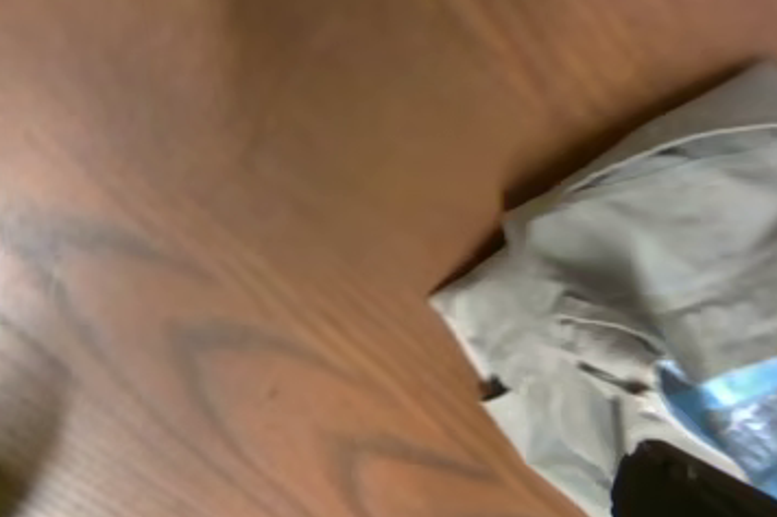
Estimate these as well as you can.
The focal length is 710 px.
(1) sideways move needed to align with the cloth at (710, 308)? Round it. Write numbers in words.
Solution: right eight inches
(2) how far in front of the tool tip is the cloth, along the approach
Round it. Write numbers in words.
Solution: eight inches
